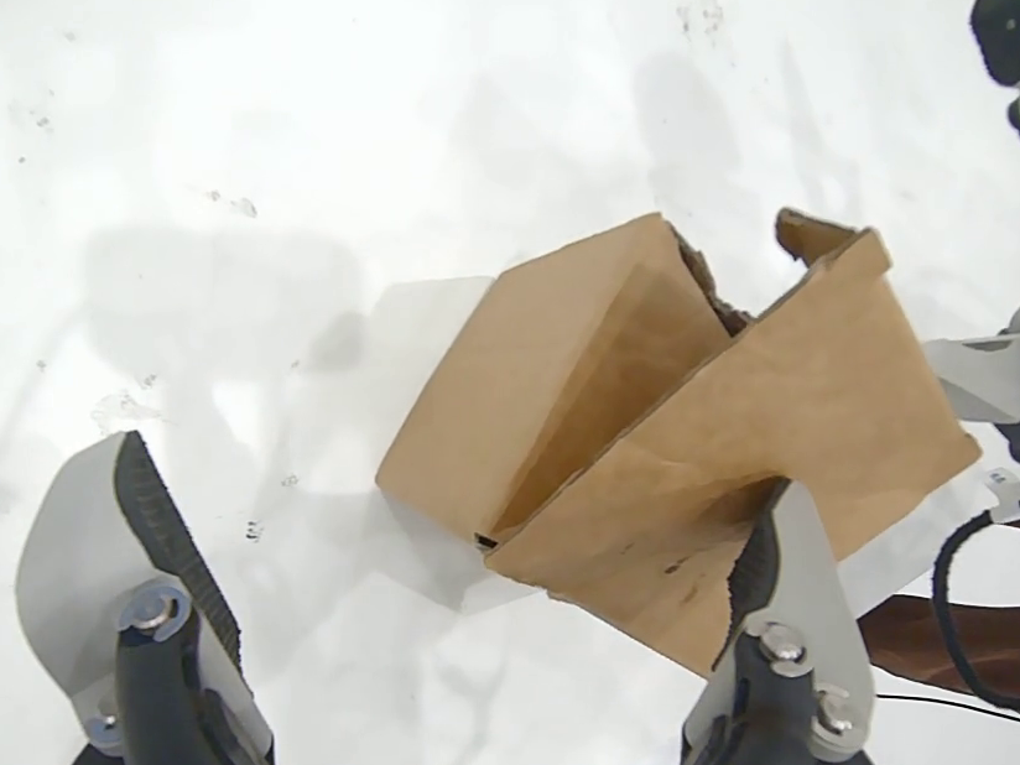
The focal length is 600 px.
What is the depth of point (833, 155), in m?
0.255
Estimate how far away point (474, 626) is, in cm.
20.9
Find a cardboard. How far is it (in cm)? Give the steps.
Location: (618, 494)
Opposite edges: (488, 565), (885, 252)
Span in pixels = √((885 - 488)² + (565 - 252)²) = 506 px
True span ≈ 9.1 cm
Depth = focal length × true span / span in pixels = 600 × 9.1 / 506 = 10.8 cm
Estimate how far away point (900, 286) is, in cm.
28.4
